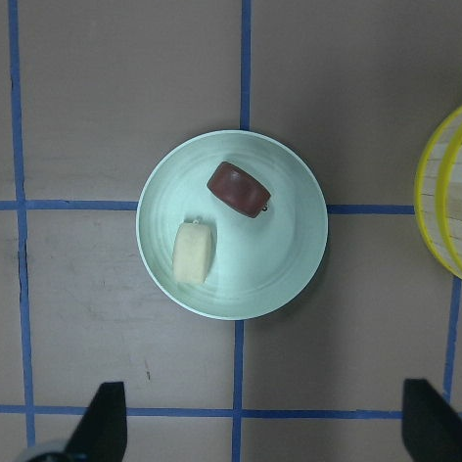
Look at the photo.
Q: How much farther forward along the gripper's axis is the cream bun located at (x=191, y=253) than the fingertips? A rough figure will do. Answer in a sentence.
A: The cream bun located at (x=191, y=253) lies ahead of the gripper tips, along the gripper axis, by 30cm.
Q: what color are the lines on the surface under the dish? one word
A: Blue
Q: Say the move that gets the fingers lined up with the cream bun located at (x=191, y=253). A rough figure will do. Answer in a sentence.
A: Depth aside, aligning with the cream bun located at (x=191, y=253) needs a move of 5cm to the left and 0cm up.
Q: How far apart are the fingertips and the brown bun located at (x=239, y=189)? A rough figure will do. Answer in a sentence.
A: Distance from the claw tips to the brown bun located at (x=239, y=189) is estimated at 30cm.
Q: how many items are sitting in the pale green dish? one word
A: Two
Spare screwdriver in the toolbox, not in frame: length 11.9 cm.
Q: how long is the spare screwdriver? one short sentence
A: The spare screwdriver is 11.9 cm long.
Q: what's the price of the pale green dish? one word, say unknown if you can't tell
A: Unknown
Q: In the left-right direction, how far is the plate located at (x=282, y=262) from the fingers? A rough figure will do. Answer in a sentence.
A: To be in line with the plate located at (x=282, y=262), the fingertips should slide 5cm to the right.
